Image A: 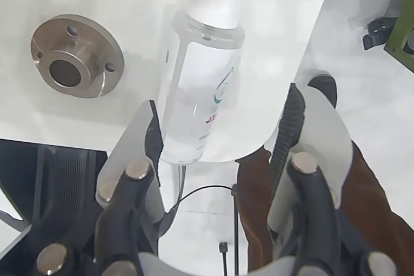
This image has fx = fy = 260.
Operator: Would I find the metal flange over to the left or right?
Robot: left
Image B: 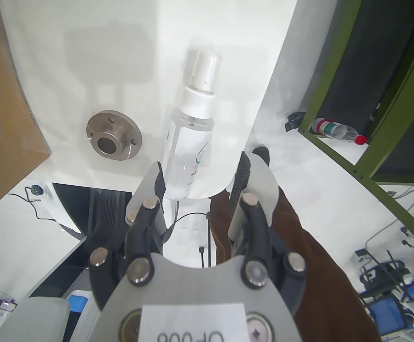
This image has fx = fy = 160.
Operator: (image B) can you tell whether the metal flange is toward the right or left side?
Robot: left
